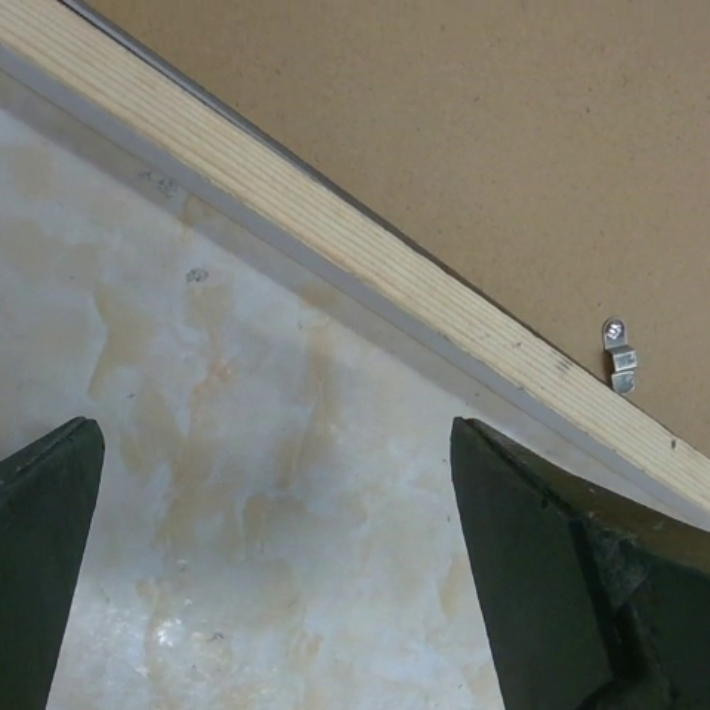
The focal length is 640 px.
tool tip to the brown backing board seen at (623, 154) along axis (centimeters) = 8.4
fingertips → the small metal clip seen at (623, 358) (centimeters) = 11.3
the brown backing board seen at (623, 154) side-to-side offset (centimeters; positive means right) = 10.2
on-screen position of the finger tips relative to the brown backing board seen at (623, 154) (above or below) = below
